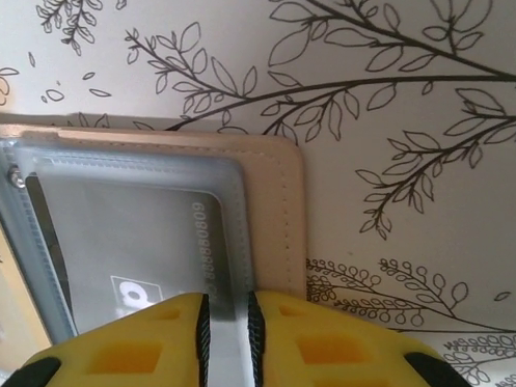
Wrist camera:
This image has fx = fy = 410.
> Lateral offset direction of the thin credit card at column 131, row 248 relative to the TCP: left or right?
left
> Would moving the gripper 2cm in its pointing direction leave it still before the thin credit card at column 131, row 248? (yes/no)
no
